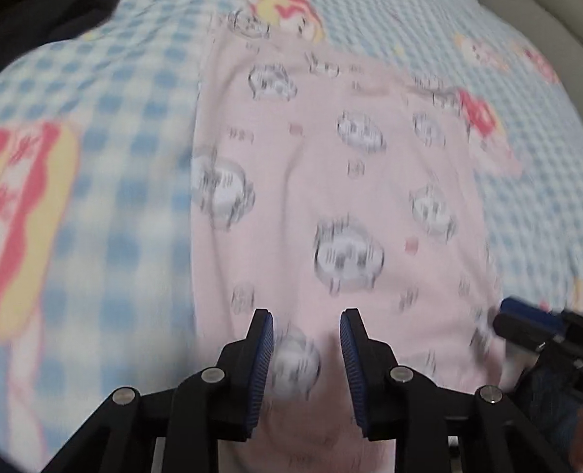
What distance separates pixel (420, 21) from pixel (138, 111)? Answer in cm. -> about 57.1 cm
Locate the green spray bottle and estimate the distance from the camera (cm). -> no green spray bottle visible
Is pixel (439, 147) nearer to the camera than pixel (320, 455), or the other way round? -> pixel (320, 455)
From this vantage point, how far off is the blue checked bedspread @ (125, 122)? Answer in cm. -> about 15.6 cm
